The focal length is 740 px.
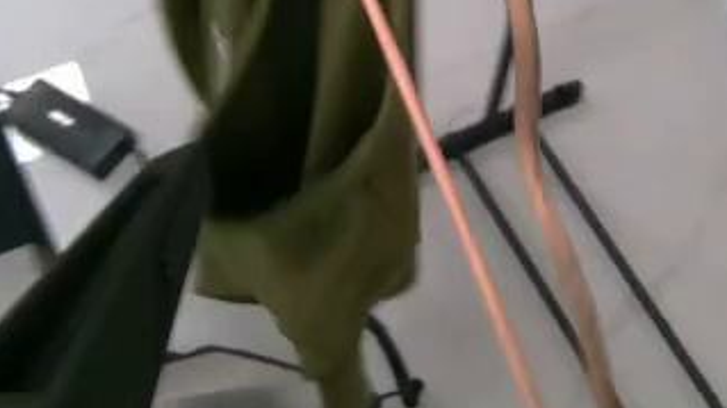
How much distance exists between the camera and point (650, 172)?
1281 mm

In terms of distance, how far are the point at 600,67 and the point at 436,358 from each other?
0.641 metres

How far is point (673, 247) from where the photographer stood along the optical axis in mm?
1226

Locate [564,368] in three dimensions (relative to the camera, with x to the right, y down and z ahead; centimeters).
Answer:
(32.1, 26.1, 115.7)

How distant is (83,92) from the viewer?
4.578 ft

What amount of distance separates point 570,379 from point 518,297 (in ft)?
0.505

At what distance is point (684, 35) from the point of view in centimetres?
139.0

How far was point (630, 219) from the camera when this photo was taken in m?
1.249

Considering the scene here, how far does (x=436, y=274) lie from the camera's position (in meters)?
1.229

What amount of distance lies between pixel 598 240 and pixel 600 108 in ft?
0.870

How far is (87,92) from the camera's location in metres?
1.396

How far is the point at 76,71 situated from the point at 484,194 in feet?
2.604

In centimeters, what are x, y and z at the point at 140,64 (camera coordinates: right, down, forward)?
(-41.9, -26.4, 142.4)

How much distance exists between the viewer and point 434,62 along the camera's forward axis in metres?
1.389

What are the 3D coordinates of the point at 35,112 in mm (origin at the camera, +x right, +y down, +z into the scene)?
(-577, -163, 1345)

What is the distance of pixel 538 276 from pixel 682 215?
0.940 feet

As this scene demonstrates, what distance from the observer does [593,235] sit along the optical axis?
1.238m

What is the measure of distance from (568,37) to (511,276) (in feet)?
1.661
